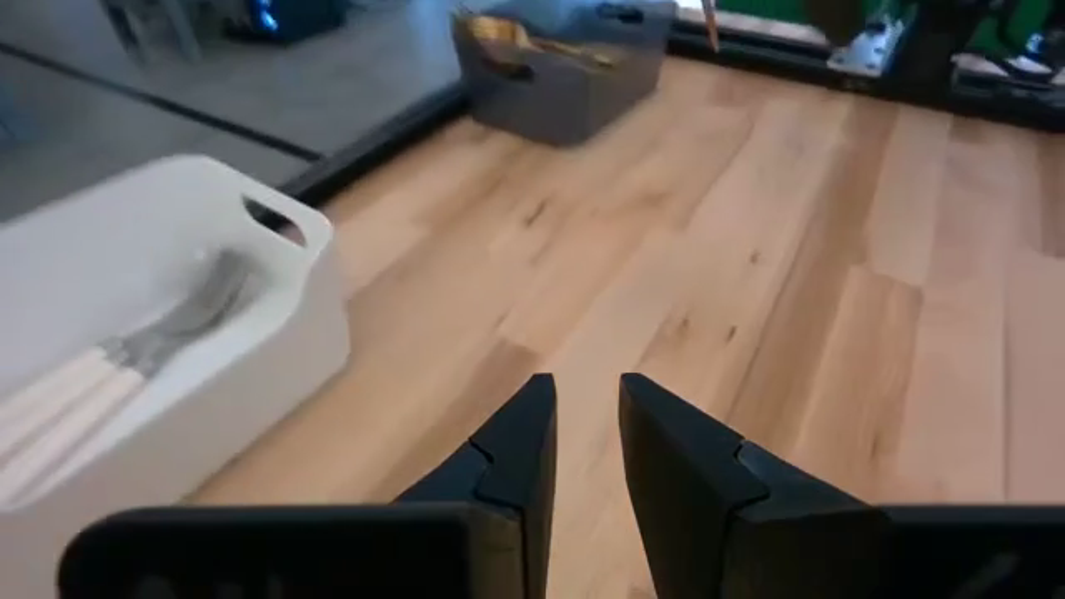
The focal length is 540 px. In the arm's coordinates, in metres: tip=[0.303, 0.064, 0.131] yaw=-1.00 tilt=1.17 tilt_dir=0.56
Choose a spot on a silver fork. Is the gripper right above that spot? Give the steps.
Silver fork: pixel (54, 415)
Going straight down, the gripper lands: below the picture
Offset right in the picture: about -0.250 m
Offset up in the picture: about 0.089 m
Picture right, in the arm's axes = (cos(yaw), sin(yaw)) = (cos(-1.00), sin(-1.00)) = (0.540, -0.841)
Picture up, in the arm's axes = (-sin(yaw), cos(yaw)) = (0.841, 0.540)
Move = offset right * picture right + offset up * picture up = -0.250 * (0.540, -0.841) + 0.089 * (0.841, 0.540) = (-0.060, 0.258) m
Target = tip + move = (0.303, 0.064) + (-0.060, 0.258) = (0.243, 0.322) m
Length of the move = sqrt((-0.060)^2 + 0.258^2) = 0.265 m
Lined up (within 0.02 m)? 0.265 >= 0.02, so no
